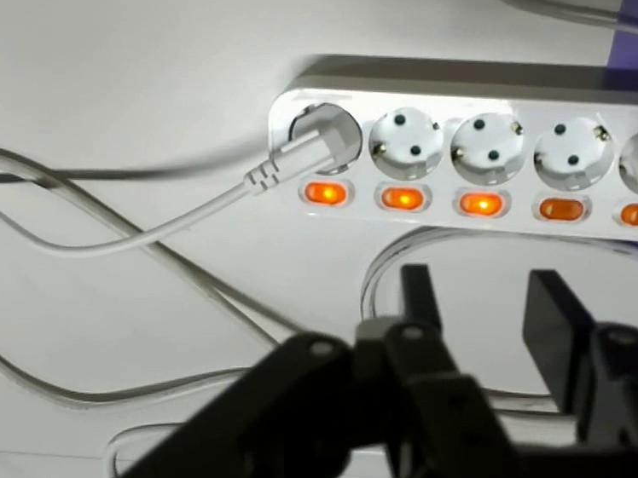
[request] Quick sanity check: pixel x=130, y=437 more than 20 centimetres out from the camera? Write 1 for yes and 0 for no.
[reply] 1
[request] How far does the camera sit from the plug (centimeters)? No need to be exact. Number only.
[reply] 31
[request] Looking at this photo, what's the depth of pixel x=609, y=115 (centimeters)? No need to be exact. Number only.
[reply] 29
